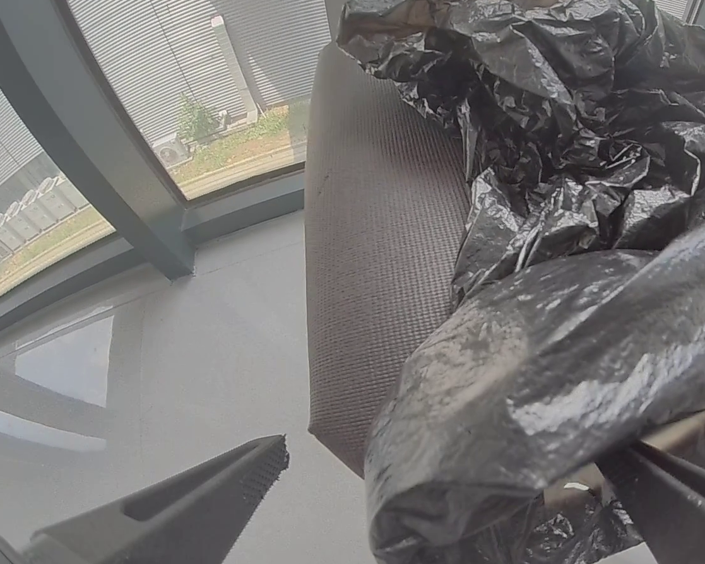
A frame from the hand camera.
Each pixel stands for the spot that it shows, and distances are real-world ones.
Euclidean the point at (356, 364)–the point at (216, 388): 577mm
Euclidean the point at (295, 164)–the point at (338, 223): 676mm
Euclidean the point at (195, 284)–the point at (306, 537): 569mm
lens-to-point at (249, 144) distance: 701mm
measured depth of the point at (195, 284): 749mm
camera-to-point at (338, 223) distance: 158mm
